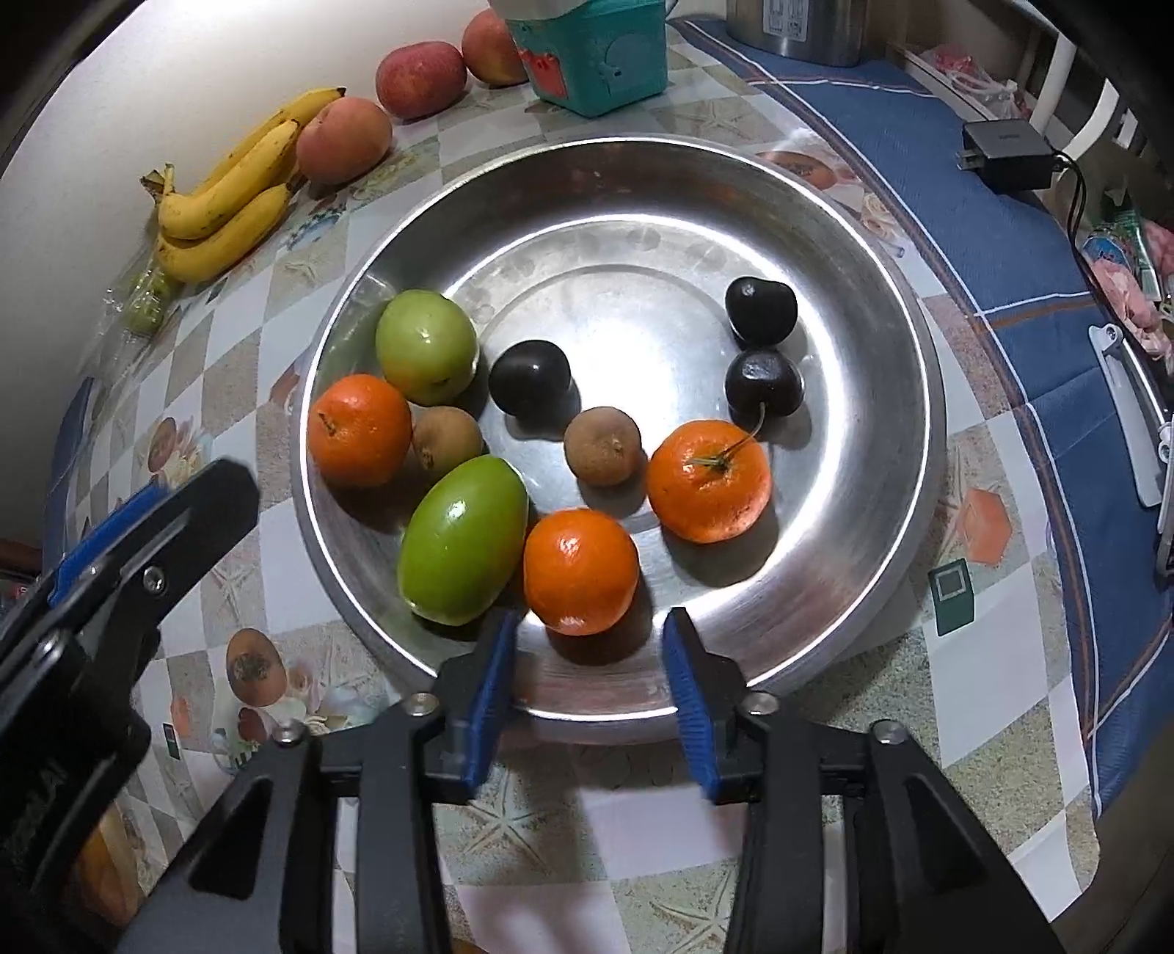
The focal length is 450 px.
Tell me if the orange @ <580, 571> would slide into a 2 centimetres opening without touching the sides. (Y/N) N
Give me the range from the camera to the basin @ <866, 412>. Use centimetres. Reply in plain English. The basin @ <866, 412> has a depth from the camera of 13.4 centimetres.
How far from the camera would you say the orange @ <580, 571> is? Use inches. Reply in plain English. The estimated depth of the orange @ <580, 571> from the camera is 4.6 inches.
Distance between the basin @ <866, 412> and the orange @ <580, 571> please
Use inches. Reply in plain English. The actual distance between the basin @ <866, 412> and the orange @ <580, 571> is close to 4.5 inches.
